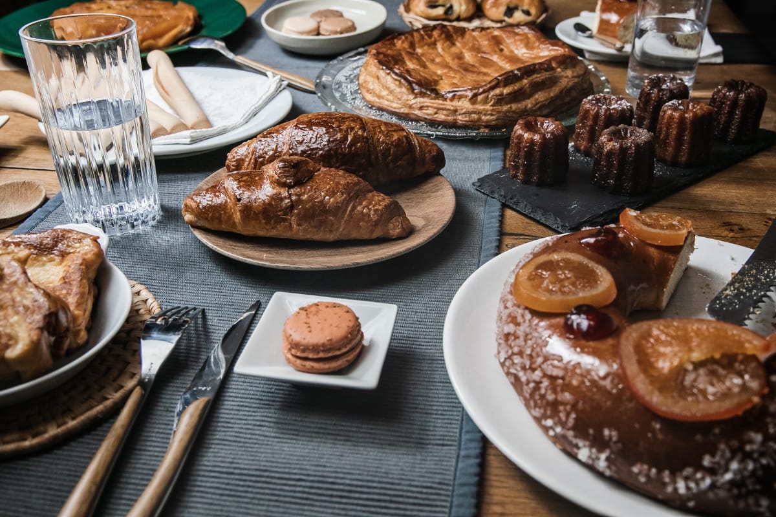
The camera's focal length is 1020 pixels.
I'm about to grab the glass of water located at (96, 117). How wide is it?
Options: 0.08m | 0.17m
0.08m
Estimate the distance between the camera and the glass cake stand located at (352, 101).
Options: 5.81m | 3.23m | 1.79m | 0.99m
0.99m
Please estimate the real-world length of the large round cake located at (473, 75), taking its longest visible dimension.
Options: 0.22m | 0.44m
0.22m
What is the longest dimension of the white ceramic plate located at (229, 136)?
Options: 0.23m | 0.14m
0.23m
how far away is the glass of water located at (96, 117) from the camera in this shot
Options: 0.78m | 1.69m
0.78m
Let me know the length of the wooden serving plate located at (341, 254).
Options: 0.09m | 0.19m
0.19m
